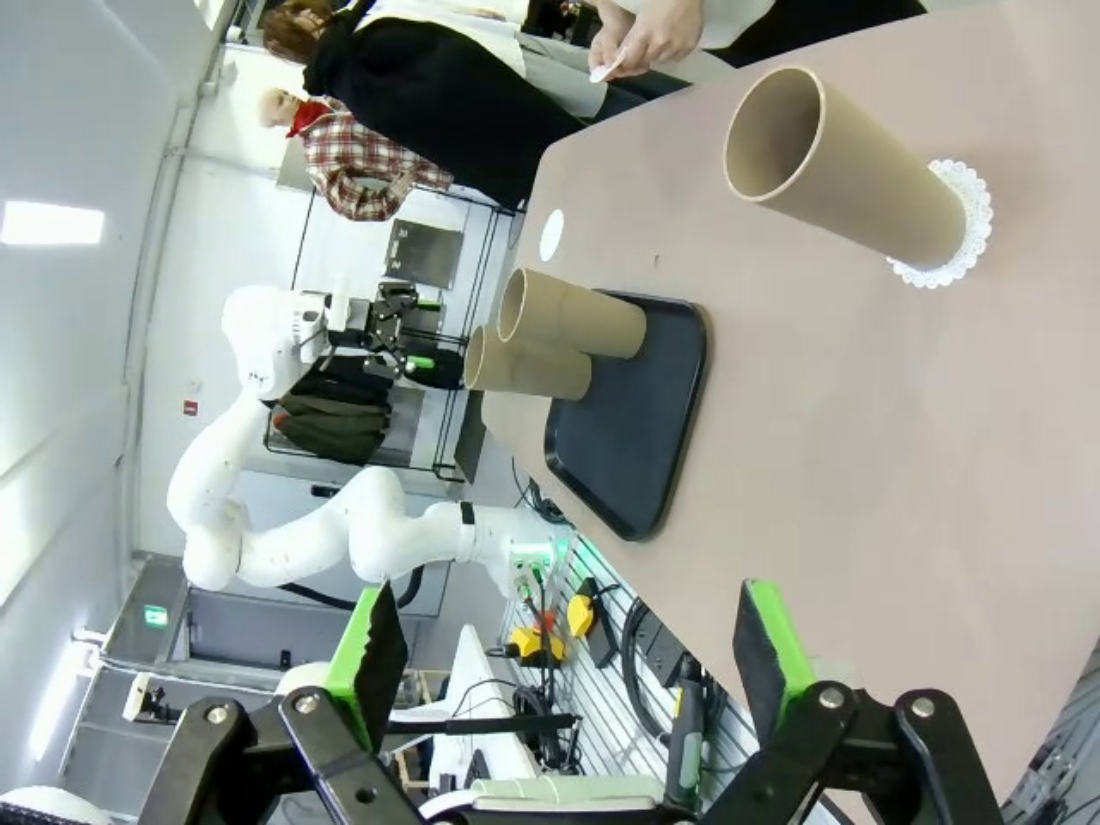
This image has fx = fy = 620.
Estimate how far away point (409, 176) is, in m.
2.26
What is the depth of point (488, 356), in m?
0.76
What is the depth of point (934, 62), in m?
0.35
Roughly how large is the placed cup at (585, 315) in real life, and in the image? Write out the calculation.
Physical size ~ 17.2 cm
Edges: (500, 302), (644, 324)
Size in the image = sqrt((644 - 500)**2 + (324 - 302)**2) = 146 px
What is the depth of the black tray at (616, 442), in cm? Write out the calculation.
Physical size ~ 26.4 cm
Edges: (594, 510), (655, 297)
Size in the image = sqrt((655 - 594)**2 + (510 - 297)**2) = 222 px
Depth = focal length * physical size / size in the image = 620 * 26.4 / 222 = 73.7 cm
